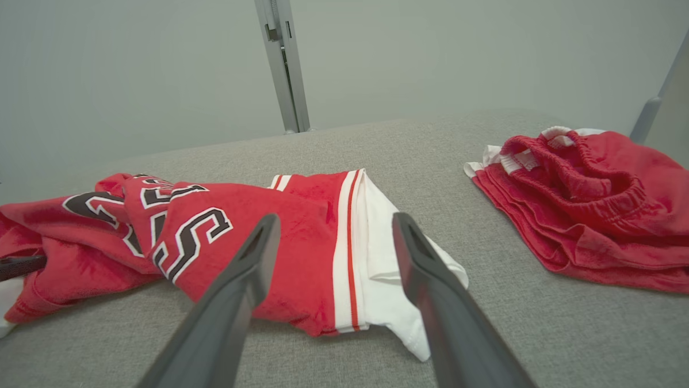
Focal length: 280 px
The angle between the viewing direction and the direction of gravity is 51 degrees.
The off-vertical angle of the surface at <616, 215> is 26 degrees.
